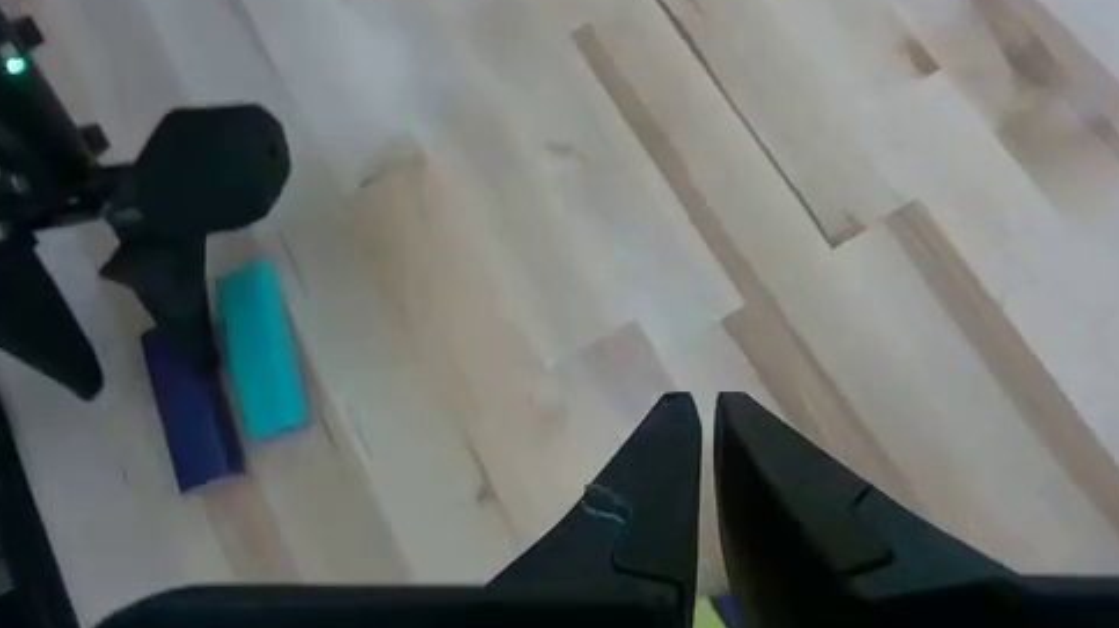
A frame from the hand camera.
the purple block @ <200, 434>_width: 27 mm
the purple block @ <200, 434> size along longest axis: 57 mm
